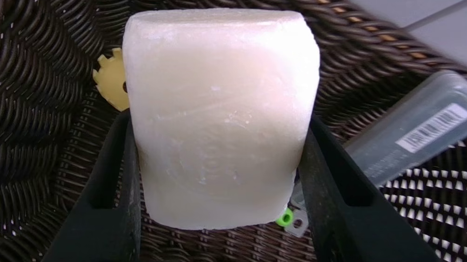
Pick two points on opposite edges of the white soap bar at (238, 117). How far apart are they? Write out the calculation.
Real size: about 5.5 cm
Edges: (132, 120), (309, 116)
Size in the image = sqrt((309 - 132)^2 + (120 - 116)^2) = 177 px
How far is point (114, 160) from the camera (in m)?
0.09
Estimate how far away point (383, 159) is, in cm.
18.1
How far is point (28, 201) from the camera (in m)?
0.17
